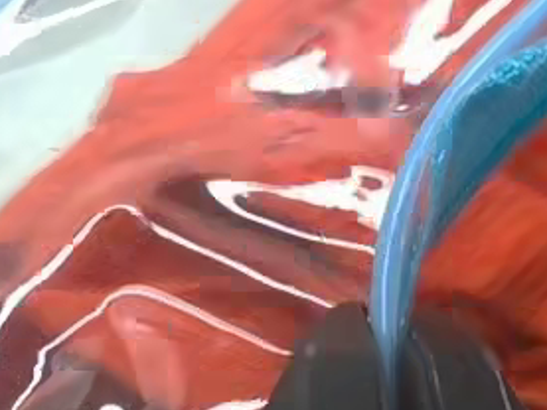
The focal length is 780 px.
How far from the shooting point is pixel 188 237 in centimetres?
12.8

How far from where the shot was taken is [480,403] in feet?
0.223

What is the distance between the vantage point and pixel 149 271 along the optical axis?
125mm

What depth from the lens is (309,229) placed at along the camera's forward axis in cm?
12.4

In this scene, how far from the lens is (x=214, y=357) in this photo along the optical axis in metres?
0.111

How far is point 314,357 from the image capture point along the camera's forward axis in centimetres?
7.6

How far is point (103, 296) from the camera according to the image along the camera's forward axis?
0.121 metres

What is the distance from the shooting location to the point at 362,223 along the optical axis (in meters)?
0.122

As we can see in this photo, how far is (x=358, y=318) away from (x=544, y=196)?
0.047m

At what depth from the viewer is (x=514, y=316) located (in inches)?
4.18

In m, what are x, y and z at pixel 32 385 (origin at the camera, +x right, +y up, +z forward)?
(-0.035, -0.026, 0.113)

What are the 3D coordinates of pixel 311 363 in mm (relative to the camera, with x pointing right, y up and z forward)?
(4, -15, 75)

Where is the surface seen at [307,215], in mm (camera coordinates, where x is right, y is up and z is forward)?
(6, -2, 126)
